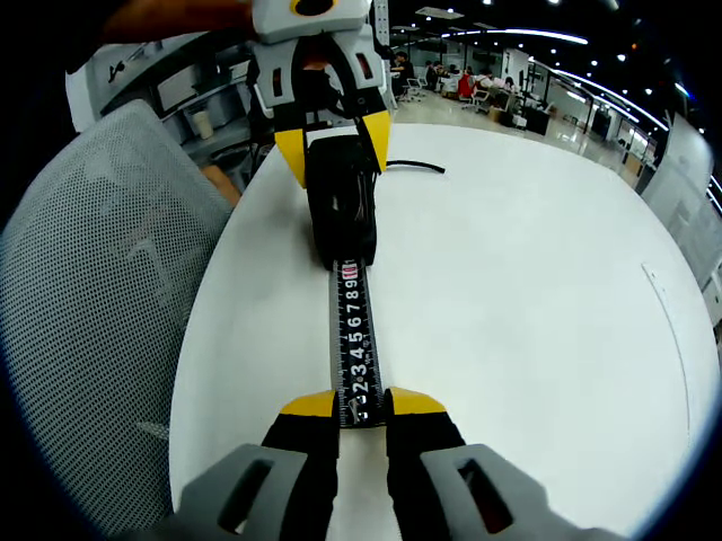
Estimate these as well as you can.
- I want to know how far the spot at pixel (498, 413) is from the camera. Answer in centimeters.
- 11.1 cm
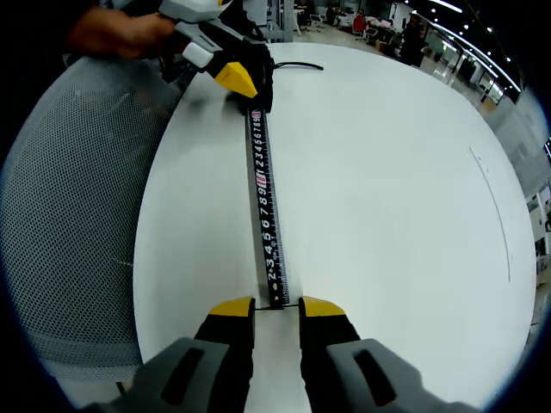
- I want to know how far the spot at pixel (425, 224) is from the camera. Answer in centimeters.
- 15.1 cm
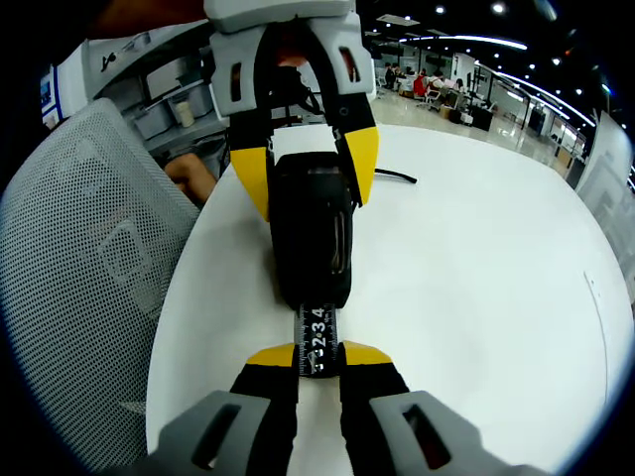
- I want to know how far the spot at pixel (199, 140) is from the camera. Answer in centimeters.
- 126.5 cm
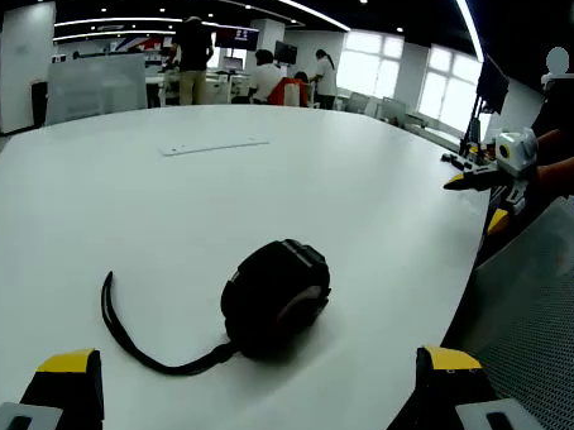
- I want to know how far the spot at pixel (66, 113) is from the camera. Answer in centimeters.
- 80.5 cm
